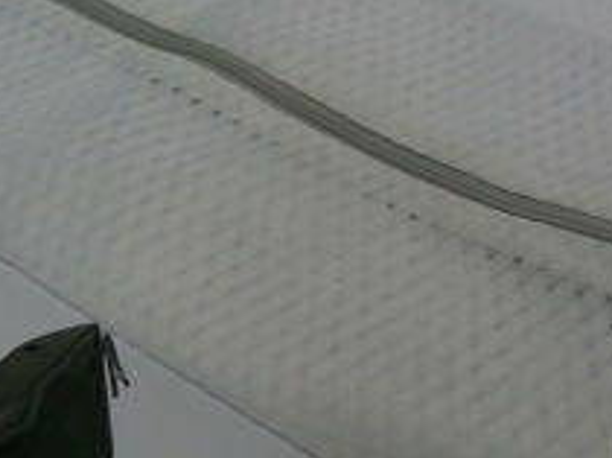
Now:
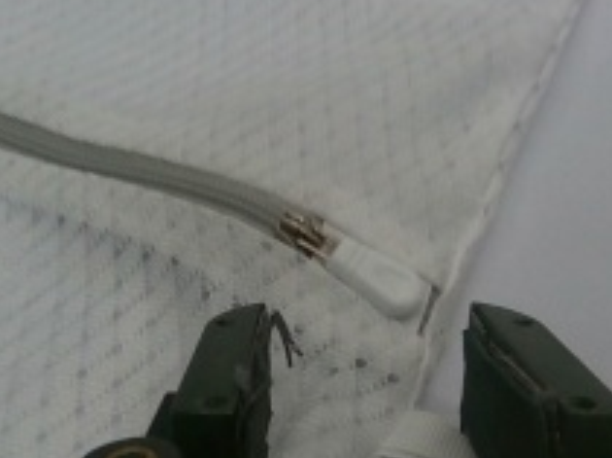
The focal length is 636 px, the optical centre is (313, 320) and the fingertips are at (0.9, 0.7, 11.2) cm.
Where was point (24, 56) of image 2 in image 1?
[444, 112]
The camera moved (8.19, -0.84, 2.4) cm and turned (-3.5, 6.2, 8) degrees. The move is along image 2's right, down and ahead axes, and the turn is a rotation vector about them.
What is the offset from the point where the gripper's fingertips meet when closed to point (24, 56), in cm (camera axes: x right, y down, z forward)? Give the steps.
Same point in image 1: (444, 112)
Lens distortion: small
Corrected for the turn = (444, 112) rotated by (3.5, -6.2, -8) degrees = (343, 60)
Parallax in x = 343 − 24 = 319 px
Pixels from centre = 343 − 313 = 30 px
Depth = (focal length × move right − pixels from centre × move ahead) / parallax = (636 × 8.19 − 30 × 2.4) / 319 = (5208.84 − 72) / 319 = 5136.84 / 319 = 16.1 cm
Right of the camera = (x − centre x) × depth / focal length = (24 − 313) × 16.1 / 636 = -7.3 cm
Down from the camera = (y − centre y) × depth / focal length = (56 − 320) × 16.1 / 636 = -6.7 cm
Offset = (right, down, depth) − fingertips = (-7.3, -6.7, 16.1) − (0.9, 0.7, 11.2) = (-8.2, -7.4, 4.9) cm
Would closing now pinch that exact spot? no
